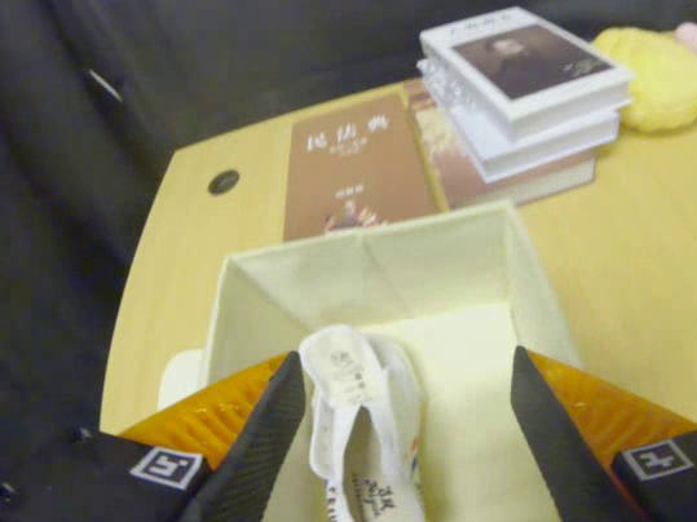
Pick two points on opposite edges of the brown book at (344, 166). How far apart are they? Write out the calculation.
Physical size: about 16.3 cm
Edge pixels: (287, 178), (418, 152)
Size in pixels = sqrt((418 - 287)^2 + (178 - 152)^2) = 134 px
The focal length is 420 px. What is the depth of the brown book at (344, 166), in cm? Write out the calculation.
Distance = focal length * physical size / size in pixels = 420 * 16.3 / 134 = 51.1 cm
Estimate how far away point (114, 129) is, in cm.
75.0
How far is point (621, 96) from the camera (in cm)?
41.6
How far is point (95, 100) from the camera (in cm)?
69.0
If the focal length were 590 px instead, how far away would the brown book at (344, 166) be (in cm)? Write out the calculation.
Distance = focal length * physical size / size in pixels = 590 * 16.3 / 134 = 71.8 cm
